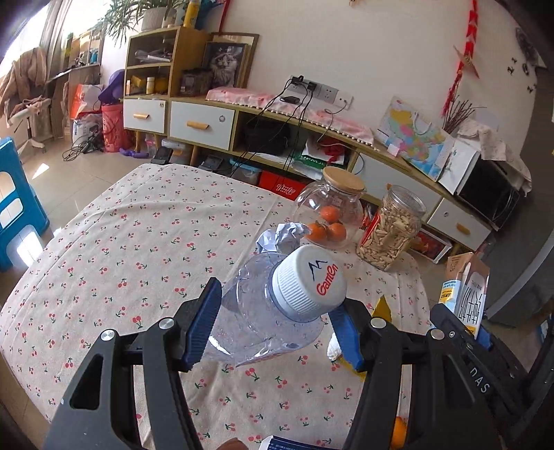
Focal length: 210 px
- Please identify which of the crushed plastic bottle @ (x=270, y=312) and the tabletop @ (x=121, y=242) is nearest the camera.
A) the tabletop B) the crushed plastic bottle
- B)
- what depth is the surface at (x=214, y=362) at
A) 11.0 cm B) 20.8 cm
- B)
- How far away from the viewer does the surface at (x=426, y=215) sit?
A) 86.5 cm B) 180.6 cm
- A)
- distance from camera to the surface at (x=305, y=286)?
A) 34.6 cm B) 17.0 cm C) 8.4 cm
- C)
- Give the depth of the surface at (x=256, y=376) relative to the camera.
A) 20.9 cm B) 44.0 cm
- A)
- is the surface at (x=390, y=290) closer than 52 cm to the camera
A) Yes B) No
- A)
